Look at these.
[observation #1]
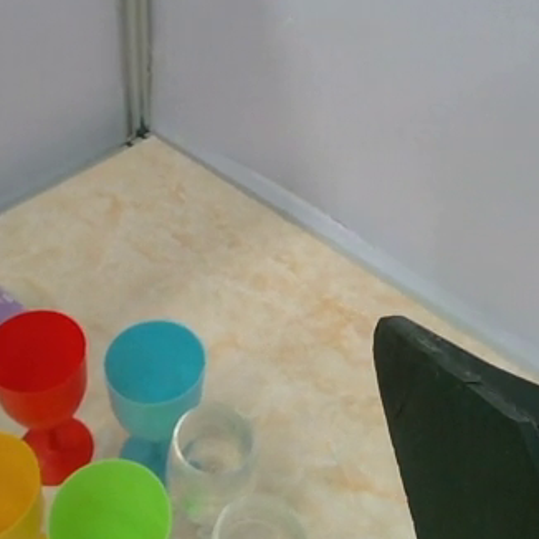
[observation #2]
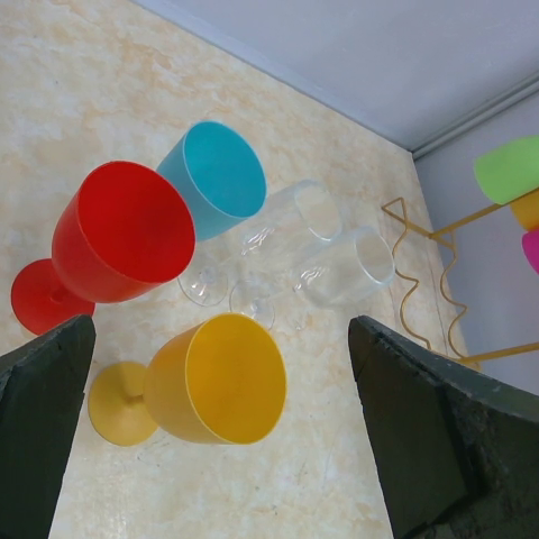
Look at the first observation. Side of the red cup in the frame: left.
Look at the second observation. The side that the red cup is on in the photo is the left.
